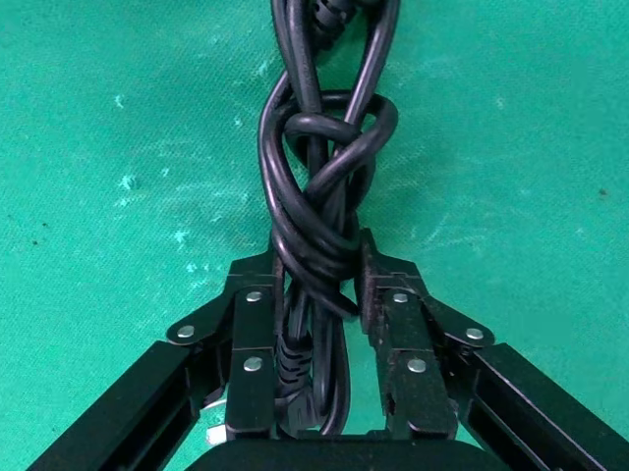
The distance between the lens and point [166, 364] is 95 mm.
Between point [192, 342] and point [252, 237], the more distant from the lens is point [252, 237].
The depth of point [215, 200] is 172 mm.
The segment joining point [215, 200] and point [166, 364] has a length of 89 mm.
Point [143, 391] sits 87 mm from the camera.
